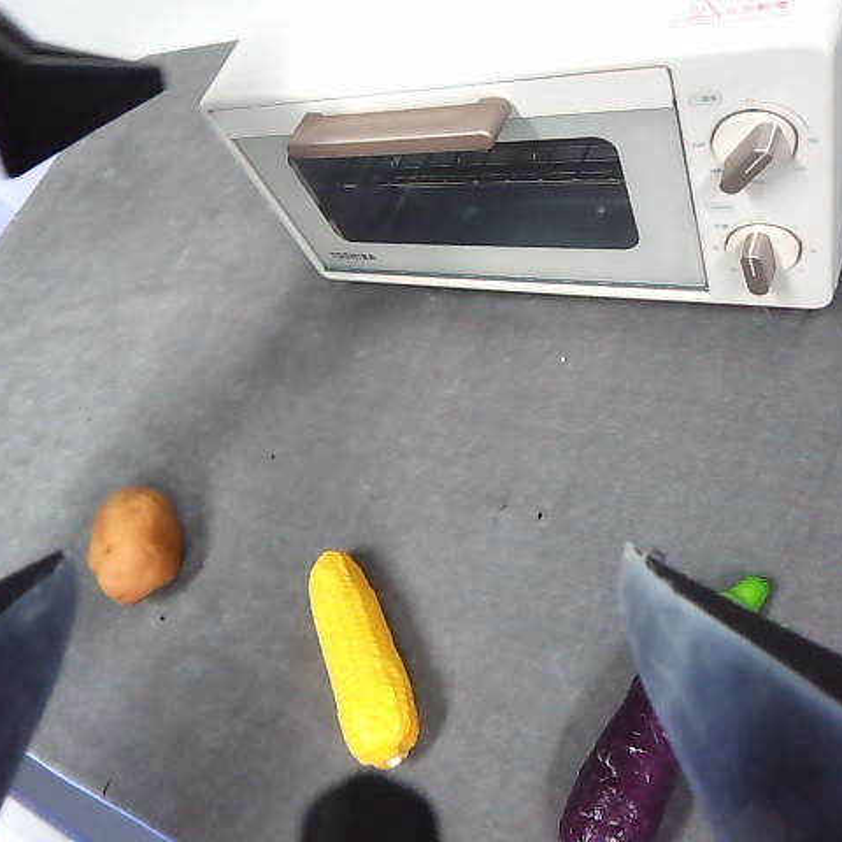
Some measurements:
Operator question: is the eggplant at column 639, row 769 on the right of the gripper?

Yes

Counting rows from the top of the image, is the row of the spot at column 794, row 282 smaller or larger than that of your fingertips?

Smaller

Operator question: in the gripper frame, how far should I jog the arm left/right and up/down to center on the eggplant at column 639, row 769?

Right by 5.1 in, down by 8.2 in

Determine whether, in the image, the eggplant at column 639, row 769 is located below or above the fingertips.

Below

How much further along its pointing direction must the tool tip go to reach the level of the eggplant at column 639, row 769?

~6.5 in

